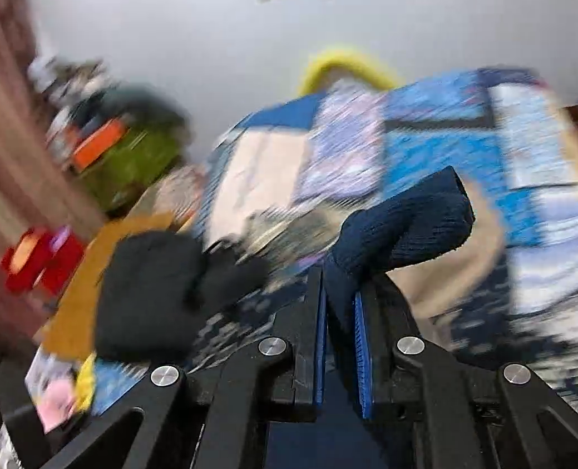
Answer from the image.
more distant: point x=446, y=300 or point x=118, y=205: point x=118, y=205
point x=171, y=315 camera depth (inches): 16.5
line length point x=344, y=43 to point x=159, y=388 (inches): 56.1
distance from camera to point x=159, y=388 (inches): 2.6
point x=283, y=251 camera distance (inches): 21.2
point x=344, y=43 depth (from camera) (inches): 48.0
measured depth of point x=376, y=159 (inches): 22.9
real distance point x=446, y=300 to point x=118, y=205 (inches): 67.6
